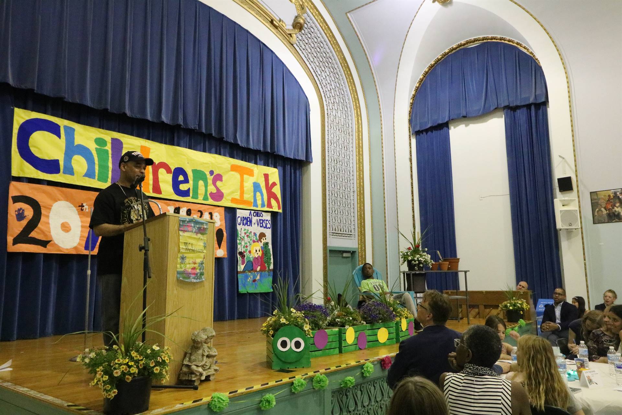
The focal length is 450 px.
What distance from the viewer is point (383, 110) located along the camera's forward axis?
986 centimetres

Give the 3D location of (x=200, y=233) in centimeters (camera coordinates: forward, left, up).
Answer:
(285, 70, -16)

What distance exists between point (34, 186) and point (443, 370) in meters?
4.84

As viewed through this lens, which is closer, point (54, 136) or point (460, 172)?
point (54, 136)

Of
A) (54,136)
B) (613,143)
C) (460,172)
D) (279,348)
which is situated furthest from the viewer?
(460,172)

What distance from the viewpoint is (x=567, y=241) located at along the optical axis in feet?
24.3

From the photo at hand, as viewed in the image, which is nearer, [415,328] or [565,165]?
[415,328]

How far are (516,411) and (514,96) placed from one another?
773cm

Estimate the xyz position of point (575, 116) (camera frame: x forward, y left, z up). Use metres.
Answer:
(7.48, -4.40, 1.51)

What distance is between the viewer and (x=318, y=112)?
355 inches

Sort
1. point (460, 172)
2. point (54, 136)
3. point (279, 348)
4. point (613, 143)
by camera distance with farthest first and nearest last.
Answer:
point (460, 172) → point (613, 143) → point (54, 136) → point (279, 348)

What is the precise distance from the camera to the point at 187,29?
6.81 m

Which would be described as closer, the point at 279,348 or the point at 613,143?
the point at 279,348

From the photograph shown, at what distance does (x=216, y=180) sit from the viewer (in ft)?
23.4

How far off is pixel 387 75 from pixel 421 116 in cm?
115

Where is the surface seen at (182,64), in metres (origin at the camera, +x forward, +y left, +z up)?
(6.61, 1.89, 2.10)

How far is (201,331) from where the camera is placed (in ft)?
8.91

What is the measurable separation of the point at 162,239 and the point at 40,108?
384 cm

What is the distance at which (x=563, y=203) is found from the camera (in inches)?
292

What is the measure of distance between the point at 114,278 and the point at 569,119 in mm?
7527

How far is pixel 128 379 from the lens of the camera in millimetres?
2035

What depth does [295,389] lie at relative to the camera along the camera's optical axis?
109 inches

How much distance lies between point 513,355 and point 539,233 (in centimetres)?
527
